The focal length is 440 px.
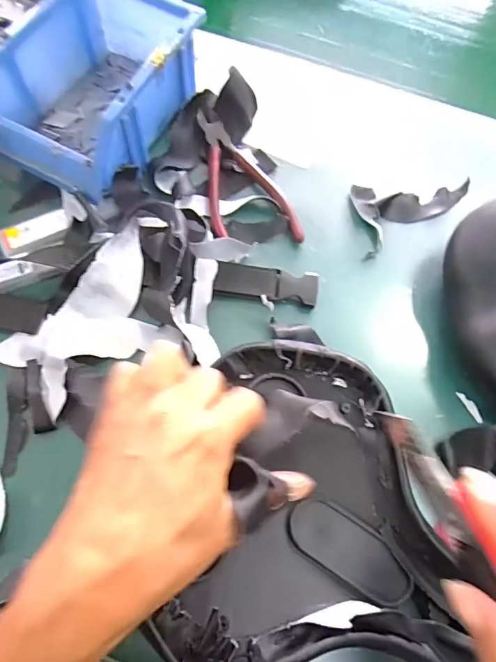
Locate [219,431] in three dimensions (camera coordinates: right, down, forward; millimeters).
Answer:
(-13, 45, 198)

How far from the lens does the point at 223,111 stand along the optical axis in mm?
405

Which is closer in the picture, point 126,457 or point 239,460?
point 126,457

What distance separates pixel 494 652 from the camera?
174mm

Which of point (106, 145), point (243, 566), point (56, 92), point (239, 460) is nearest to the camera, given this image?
point (239, 460)

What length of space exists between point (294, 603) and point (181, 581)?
0.310 feet

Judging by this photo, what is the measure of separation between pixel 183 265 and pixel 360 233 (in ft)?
0.539

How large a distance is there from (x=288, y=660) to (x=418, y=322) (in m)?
0.251

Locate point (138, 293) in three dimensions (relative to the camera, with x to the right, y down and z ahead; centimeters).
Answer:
(-8.5, -2.9, 34.3)

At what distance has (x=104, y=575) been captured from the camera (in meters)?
0.162

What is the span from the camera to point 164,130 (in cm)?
40.7

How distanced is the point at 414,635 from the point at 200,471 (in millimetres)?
162

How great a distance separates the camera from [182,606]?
23.1cm

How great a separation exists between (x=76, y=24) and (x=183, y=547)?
443 mm

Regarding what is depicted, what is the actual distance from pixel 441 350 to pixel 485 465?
88mm

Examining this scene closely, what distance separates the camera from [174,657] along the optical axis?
21.0 cm

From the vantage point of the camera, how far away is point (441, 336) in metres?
0.350

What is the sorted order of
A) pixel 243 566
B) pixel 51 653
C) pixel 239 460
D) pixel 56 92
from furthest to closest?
pixel 56 92 → pixel 243 566 → pixel 239 460 → pixel 51 653

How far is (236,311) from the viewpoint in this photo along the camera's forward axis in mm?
345

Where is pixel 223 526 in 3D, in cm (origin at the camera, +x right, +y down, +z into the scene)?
(-1.1, 8.6, 19.2)

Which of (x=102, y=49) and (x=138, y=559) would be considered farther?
(x=102, y=49)

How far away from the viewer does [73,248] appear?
0.345 m
